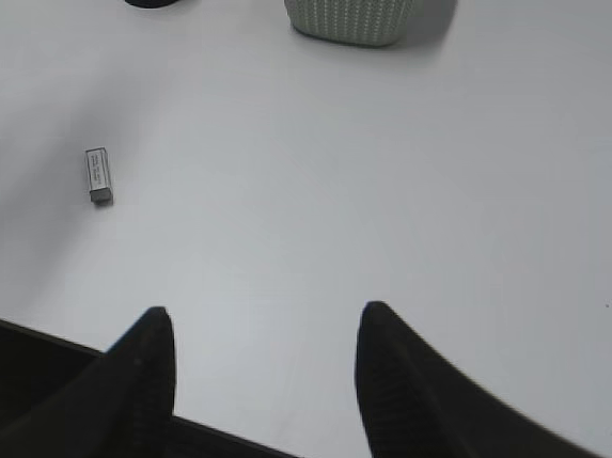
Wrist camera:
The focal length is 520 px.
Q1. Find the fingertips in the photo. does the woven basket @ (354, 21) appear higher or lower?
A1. Higher

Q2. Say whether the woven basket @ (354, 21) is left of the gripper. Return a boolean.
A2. False

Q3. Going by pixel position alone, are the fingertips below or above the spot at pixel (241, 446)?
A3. Above

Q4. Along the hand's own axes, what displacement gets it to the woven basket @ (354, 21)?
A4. 9.0 cm to the right; 5.2 cm up; 43.4 cm forward

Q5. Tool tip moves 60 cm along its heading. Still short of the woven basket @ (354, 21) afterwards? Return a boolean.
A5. False

